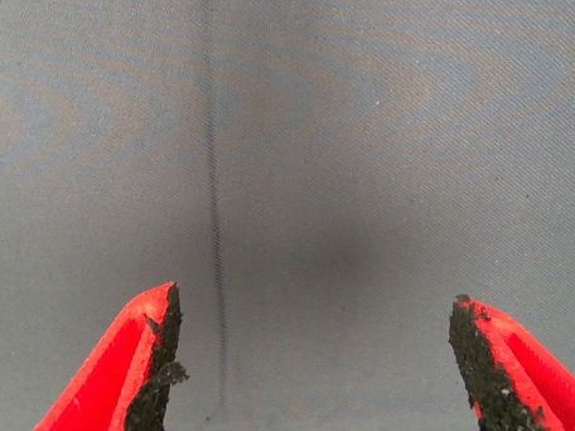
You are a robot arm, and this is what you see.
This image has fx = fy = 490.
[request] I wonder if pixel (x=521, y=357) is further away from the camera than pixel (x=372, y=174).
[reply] Nope.
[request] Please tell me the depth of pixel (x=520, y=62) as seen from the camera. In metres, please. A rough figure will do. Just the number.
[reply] 0.18
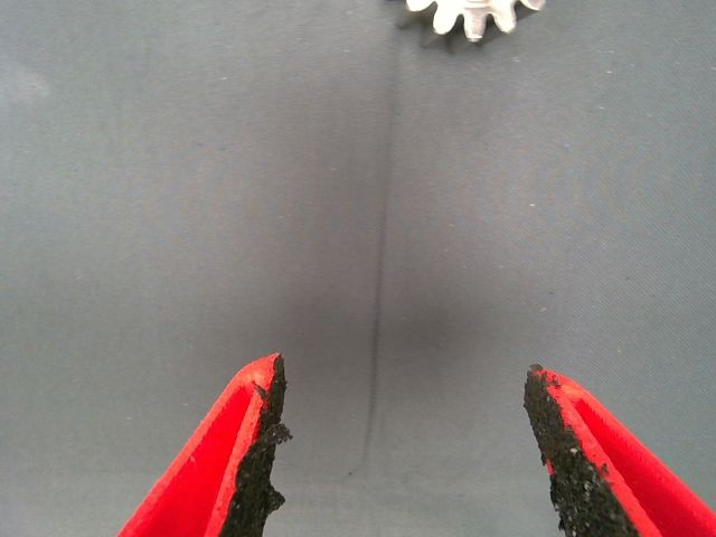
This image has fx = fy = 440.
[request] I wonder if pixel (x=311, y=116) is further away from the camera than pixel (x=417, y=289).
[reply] Nope.
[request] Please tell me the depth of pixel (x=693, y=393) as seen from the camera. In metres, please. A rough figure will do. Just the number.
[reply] 0.22
